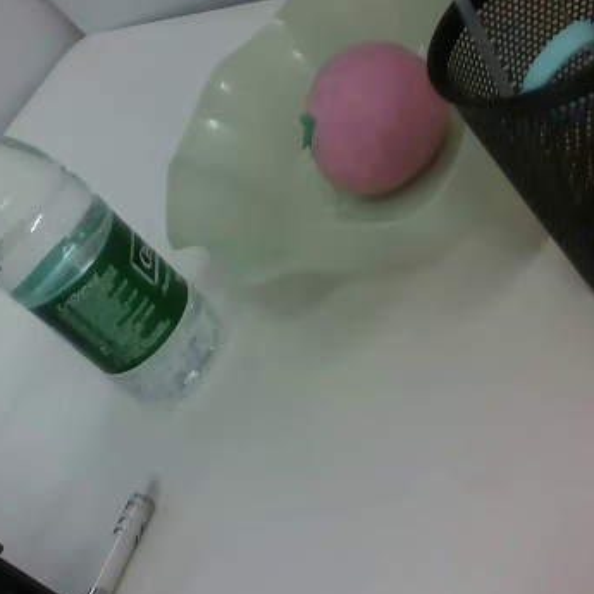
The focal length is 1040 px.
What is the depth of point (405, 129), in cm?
43.4
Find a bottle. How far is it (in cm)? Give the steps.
Location: (61, 260)
Edges: (0, 289), (94, 193)
Size in pixels = √((94 - 0)² + (289 - 193)²) = 134 px
Real size ≈ 5.8 cm
Distance = focal length · real size / size in pixels = 1040 · 5.8 / 134 = 45.0 cm
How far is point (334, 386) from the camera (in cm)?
41.6
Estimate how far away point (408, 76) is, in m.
0.435
